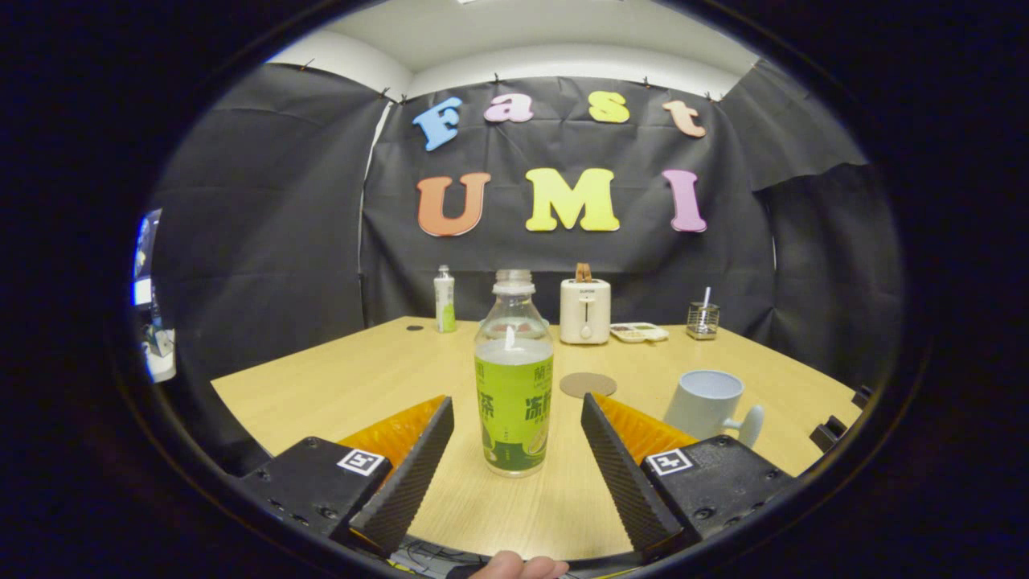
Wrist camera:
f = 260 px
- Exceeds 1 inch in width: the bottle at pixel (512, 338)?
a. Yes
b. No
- a
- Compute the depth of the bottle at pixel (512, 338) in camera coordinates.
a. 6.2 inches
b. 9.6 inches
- a
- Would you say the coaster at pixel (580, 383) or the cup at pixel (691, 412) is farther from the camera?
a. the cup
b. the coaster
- b
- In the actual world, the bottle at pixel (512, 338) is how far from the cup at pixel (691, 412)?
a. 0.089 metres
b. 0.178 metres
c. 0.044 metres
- b
